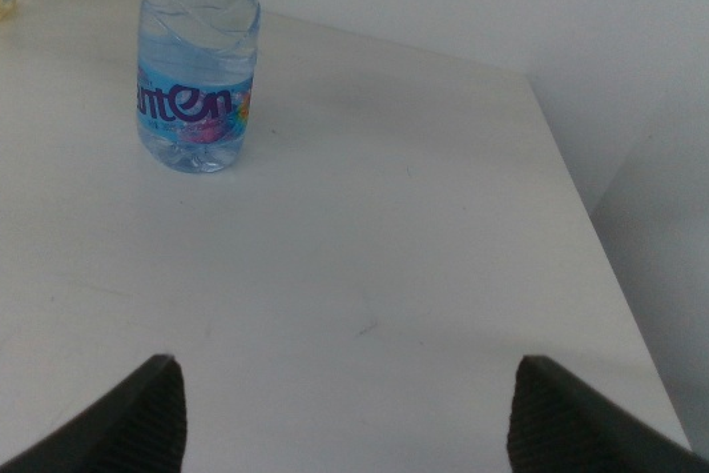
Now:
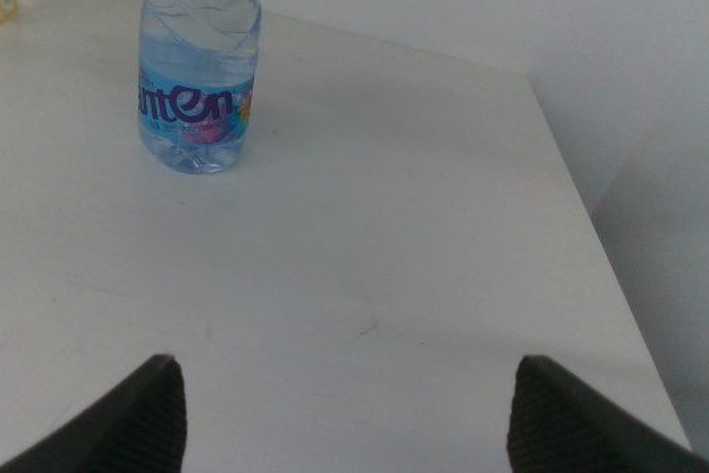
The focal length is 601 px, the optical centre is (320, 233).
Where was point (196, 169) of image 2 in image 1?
[195, 169]
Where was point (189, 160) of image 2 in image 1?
[188, 159]
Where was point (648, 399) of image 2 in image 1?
[648, 398]
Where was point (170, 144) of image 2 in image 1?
[169, 143]
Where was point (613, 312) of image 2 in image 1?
[613, 312]
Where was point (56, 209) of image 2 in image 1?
[54, 209]
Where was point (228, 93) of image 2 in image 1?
[227, 92]
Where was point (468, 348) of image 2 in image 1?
[468, 348]
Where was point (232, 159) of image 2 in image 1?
[231, 158]
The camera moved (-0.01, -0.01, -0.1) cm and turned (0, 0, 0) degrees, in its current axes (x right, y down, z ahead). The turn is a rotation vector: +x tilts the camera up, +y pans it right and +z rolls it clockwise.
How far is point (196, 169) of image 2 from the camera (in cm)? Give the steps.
In image 1: (195, 169)
Lens distortion: small
With the camera's turn undone = (195, 169) rotated by (0, 0, 0) degrees = (195, 169)
Parallax in x = 195 - 196 = -1 px, too small to triangulate
Depth ≈ 36.9 cm
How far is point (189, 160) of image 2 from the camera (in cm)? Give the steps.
In image 1: (188, 159)
Lens distortion: small
With the camera's turn undone = (188, 159) rotated by (0, 0, 0) degrees = (188, 159)
Parallax in x = 188 - 189 = -1 px, too small to triangulate
Depth ≈ 36.4 cm
